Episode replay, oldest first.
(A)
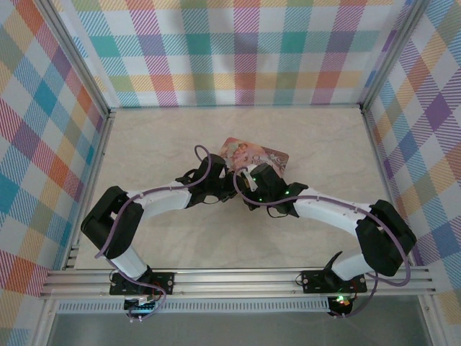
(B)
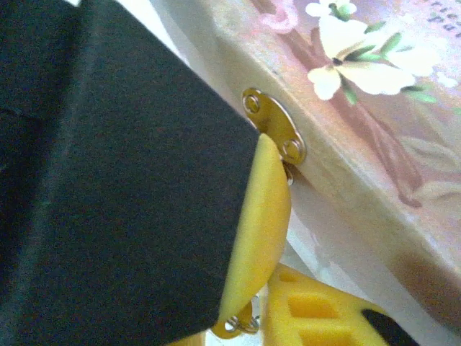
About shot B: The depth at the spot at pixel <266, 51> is 0.07m.
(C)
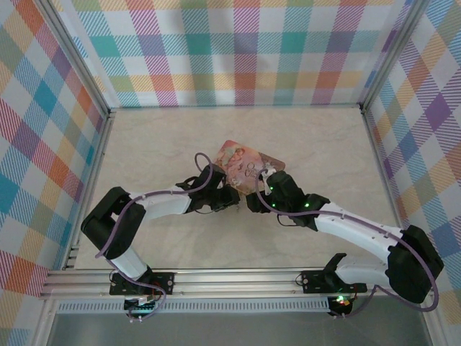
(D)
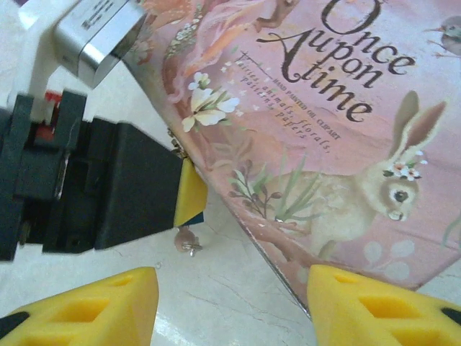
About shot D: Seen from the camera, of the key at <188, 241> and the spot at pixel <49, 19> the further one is the key at <188, 241>.
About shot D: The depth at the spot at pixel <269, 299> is 0.19m.
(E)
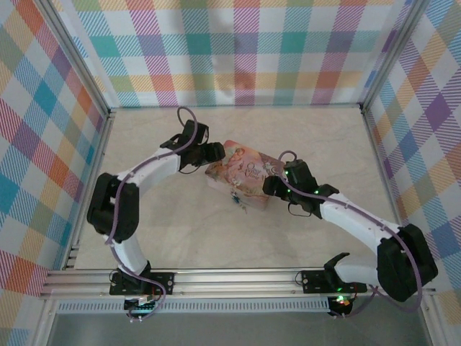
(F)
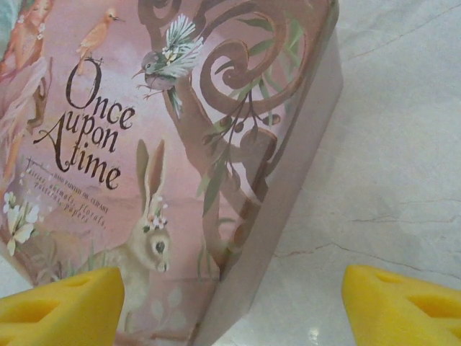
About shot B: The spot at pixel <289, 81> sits 0.06m from the camera.
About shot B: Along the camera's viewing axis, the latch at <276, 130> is 0.07m out.
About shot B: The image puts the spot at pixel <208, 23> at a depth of 0.07m.
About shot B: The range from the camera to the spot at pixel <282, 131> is 0.07m.
